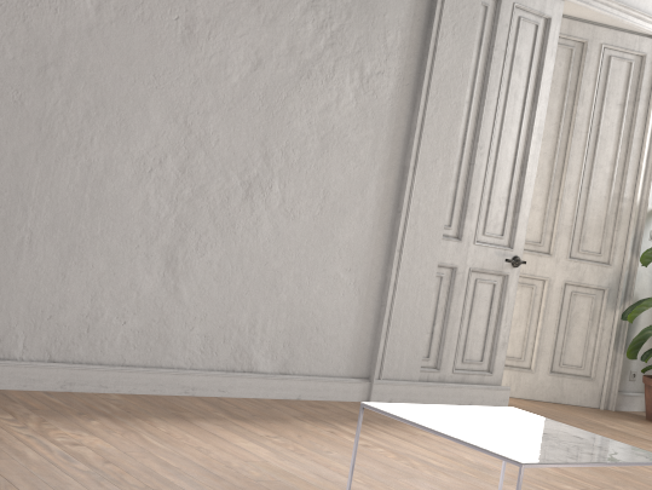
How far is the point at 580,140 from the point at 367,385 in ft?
8.54

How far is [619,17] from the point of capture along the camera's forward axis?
7.57m

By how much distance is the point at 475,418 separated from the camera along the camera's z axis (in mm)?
4172

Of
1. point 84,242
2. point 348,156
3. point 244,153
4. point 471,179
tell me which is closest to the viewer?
point 84,242

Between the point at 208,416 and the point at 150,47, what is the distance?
1884 mm

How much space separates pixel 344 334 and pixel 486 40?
2.14 meters

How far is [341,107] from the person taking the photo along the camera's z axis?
6233mm

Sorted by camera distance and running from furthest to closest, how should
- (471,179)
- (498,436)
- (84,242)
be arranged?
(471,179) → (84,242) → (498,436)

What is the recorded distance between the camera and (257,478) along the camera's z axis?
431 centimetres

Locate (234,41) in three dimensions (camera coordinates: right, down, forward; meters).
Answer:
(-0.49, -1.09, 5.77)

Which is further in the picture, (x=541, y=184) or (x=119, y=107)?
(x=541, y=184)

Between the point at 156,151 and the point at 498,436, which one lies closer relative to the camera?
the point at 498,436

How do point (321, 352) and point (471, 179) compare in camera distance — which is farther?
point (471, 179)

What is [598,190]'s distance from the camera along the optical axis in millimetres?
7875

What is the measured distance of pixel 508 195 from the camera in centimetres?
719

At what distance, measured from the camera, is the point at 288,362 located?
623 centimetres

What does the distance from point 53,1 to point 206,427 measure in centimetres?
215

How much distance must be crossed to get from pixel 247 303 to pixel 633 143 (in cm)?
348

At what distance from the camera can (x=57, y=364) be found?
5388 mm

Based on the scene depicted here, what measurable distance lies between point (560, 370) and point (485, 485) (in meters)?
3.24

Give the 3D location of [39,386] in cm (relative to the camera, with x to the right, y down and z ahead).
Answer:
(-139, 69, 534)

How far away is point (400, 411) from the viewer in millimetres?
4032

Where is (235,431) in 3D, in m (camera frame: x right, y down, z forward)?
(-0.43, 0.88, 5.13)
